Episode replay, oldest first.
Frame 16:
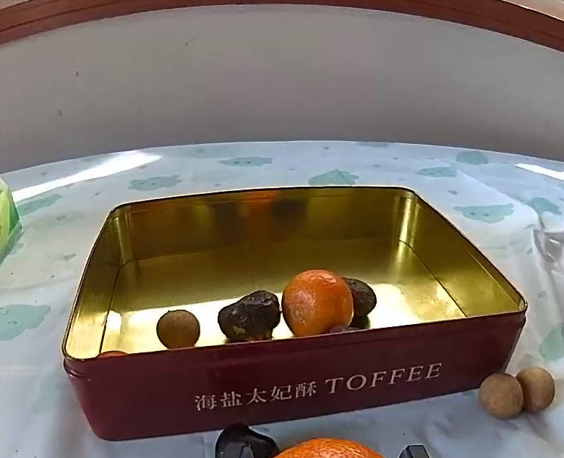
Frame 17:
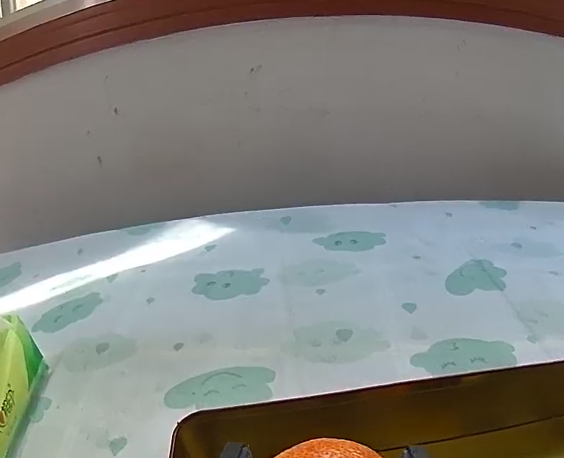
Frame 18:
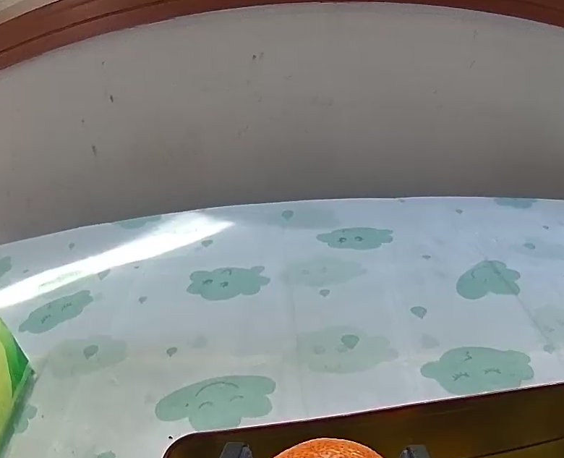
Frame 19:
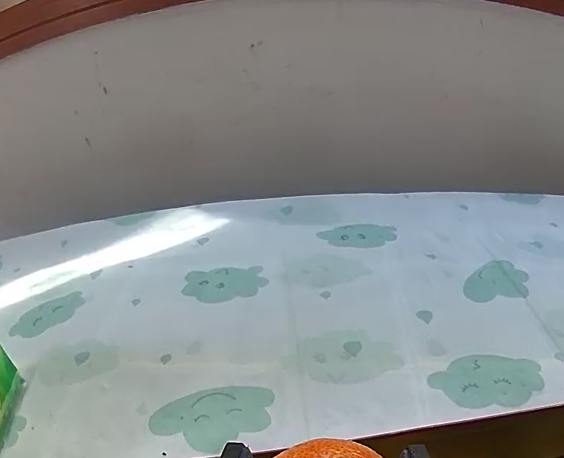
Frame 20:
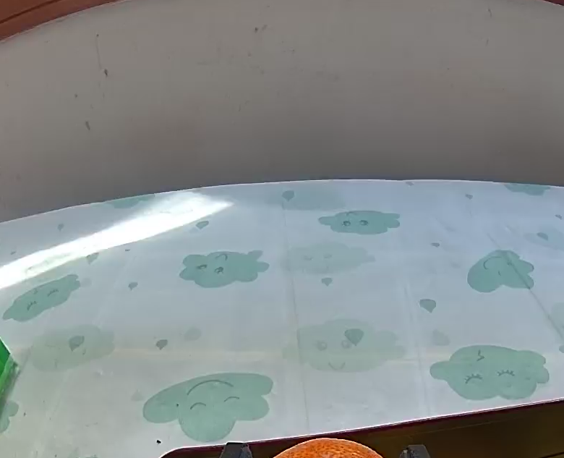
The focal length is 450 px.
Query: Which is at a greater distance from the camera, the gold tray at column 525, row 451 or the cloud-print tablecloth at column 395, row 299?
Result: the cloud-print tablecloth
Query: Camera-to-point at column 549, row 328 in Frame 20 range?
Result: 24.7cm
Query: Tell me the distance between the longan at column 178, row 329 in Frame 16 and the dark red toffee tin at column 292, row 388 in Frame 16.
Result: 8.1cm
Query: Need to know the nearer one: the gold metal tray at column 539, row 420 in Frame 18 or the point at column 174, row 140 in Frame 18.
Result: the gold metal tray at column 539, row 420 in Frame 18
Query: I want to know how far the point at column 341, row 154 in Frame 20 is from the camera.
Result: 55.3cm
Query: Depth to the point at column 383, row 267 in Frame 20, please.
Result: 31.5cm
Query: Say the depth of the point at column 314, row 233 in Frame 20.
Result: 36.1cm
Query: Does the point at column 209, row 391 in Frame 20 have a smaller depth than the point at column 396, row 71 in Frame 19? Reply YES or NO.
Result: YES
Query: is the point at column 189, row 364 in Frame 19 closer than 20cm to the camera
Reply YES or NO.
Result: NO
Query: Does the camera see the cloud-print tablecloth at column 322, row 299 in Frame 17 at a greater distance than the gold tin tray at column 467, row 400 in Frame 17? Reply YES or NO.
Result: YES
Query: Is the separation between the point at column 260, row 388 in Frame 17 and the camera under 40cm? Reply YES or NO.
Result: YES
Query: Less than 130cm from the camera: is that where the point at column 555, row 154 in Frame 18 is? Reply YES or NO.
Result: YES
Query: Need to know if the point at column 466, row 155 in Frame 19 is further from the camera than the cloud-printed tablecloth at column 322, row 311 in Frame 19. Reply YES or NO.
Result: YES
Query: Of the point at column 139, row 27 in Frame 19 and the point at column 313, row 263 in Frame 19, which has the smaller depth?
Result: the point at column 313, row 263 in Frame 19
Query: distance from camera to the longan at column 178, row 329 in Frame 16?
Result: 23.9cm
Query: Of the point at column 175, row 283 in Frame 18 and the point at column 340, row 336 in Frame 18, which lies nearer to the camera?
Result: the point at column 340, row 336 in Frame 18
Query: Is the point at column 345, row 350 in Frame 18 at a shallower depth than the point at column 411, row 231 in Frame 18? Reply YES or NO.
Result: YES
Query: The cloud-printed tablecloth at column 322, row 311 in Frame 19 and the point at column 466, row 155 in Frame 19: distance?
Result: 36.0cm
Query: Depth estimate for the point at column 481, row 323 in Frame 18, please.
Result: 27.9cm
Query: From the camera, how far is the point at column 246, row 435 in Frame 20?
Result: 19.8cm
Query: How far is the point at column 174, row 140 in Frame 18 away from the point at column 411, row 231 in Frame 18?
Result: 33.1cm
